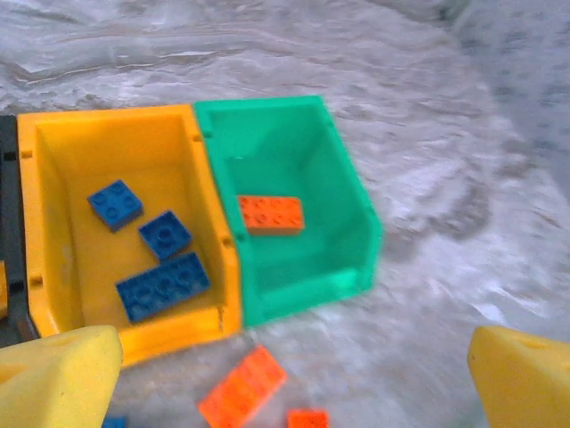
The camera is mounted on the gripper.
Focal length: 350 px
On screen, relative to the yellow-orange open-top plastic bin at [106, 119], is the green plastic bin at [352, 209] up or down? Answer: down
From the camera's view, to reach the yellow-orange open-top plastic bin at [106, 119], which way must the green plastic bin at [352, 209] travel horizontally? Answer: left
Will the fingertips go beyond the green plastic bin at [352, 209] if the gripper is pushed forward 37 centimetres? Answer: yes
